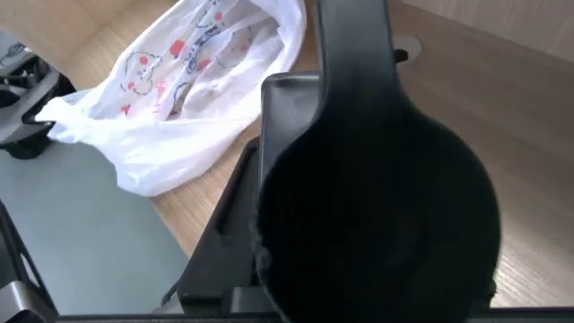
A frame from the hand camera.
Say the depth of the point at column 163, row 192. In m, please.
0.408 metres
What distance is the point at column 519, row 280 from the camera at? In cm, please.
27.8 centimetres
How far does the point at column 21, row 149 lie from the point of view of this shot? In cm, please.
154.5 centimetres
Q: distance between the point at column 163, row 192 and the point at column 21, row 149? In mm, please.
1691 millimetres
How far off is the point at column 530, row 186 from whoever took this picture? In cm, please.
31.3 centimetres
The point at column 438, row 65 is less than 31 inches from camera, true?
yes
